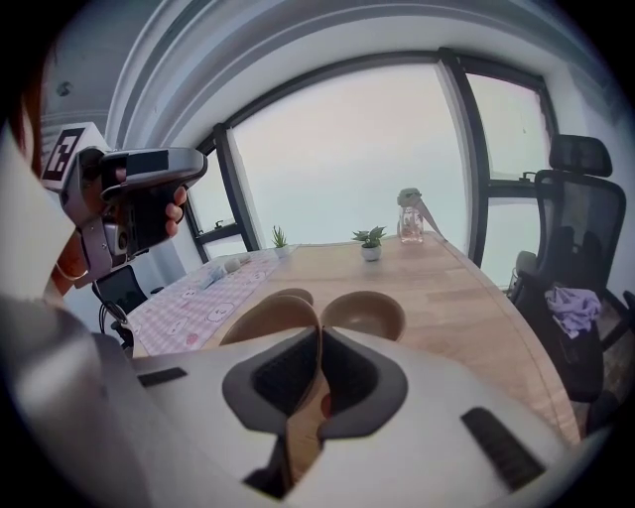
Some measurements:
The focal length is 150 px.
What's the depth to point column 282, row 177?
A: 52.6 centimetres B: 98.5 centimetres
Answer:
B
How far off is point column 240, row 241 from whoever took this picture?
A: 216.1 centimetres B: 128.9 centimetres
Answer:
B
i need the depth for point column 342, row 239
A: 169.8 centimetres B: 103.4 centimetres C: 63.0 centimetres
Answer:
B
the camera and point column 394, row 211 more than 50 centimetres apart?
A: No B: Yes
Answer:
B
